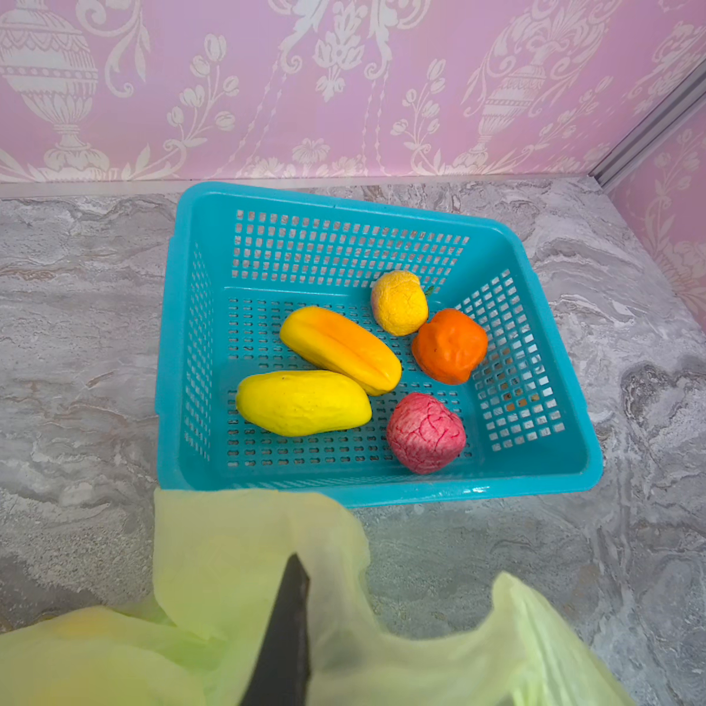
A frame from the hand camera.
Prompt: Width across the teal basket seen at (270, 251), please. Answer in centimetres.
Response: About 35.5 cm across.

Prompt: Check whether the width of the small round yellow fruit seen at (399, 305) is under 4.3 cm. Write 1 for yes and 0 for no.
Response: 0

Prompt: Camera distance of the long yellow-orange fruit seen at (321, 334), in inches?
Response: About 15.2 in from the camera.

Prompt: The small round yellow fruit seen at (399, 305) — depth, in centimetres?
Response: I'd say 41.2 cm.

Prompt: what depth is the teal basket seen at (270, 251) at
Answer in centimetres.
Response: About 40.8 cm from the camera.

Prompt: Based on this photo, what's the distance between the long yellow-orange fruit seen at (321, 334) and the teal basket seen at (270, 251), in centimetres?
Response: Around 9.8 cm, point to point.

